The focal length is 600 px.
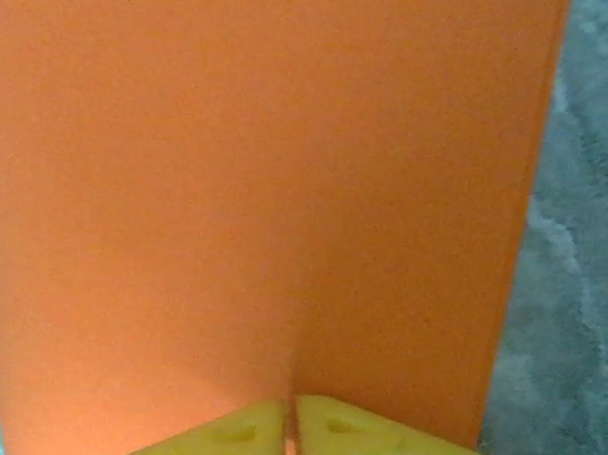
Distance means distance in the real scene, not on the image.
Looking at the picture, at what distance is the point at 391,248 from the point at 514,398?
2.5 cm

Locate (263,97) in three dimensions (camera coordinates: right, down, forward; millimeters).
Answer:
(-5, -17, 77)

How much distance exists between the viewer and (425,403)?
0.083 metres

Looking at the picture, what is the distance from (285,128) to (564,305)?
0.130ft

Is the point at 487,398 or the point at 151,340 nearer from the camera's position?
the point at 487,398

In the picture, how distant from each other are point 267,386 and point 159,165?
0.039 metres

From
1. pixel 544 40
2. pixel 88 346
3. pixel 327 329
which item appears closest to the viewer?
pixel 544 40

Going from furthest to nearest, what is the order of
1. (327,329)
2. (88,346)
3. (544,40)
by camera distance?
(88,346)
(327,329)
(544,40)

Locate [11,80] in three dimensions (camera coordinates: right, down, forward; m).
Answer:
(-0.049, -0.024, 0.097)

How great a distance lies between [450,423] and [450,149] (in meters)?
0.038

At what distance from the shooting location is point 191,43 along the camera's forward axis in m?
0.079

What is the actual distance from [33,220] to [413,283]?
0.234 feet

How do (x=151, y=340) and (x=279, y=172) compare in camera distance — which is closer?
(x=279, y=172)

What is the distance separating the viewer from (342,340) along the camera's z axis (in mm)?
86

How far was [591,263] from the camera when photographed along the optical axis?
6.7cm

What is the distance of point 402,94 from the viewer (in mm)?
69

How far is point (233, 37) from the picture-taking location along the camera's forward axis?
0.248 ft

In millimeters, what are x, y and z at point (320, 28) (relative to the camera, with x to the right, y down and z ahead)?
(2, -23, 70)

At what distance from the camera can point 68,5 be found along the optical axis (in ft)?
0.281

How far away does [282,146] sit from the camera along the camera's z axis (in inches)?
3.08

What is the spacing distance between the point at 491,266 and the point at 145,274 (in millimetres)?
56

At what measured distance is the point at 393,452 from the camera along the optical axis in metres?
0.074
